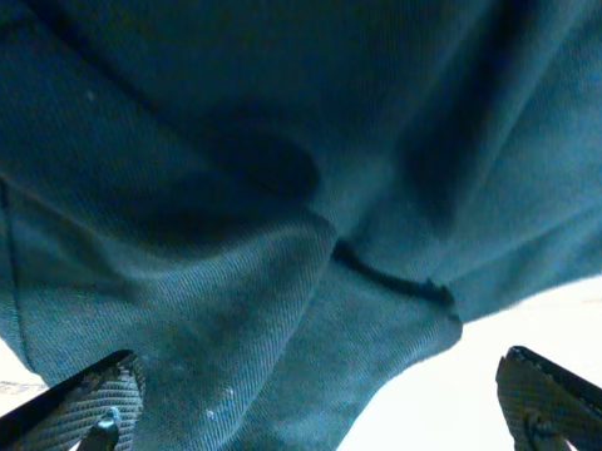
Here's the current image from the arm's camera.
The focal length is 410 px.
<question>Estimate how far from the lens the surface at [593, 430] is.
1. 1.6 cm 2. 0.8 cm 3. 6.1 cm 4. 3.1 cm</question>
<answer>3</answer>
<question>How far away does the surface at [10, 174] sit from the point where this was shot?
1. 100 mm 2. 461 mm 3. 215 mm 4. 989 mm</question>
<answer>1</answer>
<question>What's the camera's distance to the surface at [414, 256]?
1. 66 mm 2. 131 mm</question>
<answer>2</answer>
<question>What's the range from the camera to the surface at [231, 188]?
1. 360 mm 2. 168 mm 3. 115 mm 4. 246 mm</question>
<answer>3</answer>
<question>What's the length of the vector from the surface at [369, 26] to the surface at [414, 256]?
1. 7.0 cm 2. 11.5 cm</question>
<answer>1</answer>
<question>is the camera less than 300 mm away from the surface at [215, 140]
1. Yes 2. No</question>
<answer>1</answer>
